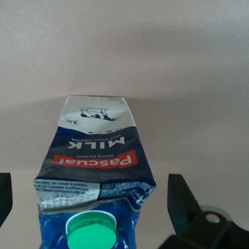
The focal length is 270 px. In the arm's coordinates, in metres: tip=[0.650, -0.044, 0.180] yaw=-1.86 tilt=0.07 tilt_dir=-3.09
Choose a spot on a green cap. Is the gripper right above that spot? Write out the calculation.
Green cap: pixel (93, 235)
Spot straight below the gripper: (89, 191)
Offset right in the image ≈ 0.002 m
Offset up in the image ≈ -0.021 m
Image right, in the arm's axes = (cos(yaw), sin(yaw)) = (cos(-1.86), sin(-1.86)) = (-0.285, -0.958)
Image up, in the arm's axes = (-sin(yaw), cos(yaw)) = (0.958, -0.285)
Move = offset right * image right + offset up * image up = 0.002 * (-0.285, -0.958) + (-0.021) * (0.958, -0.285) = (-0.021, 0.004) m
New position = tip + move = (0.650, -0.044) + (-0.021, 0.004) = (0.629, -0.040) m
Length of the move = sqrt((-0.021)^2 + 0.004^2) = 0.021 m
Lined up (within 0.02 m)? 0.021 >= 0.02, so no
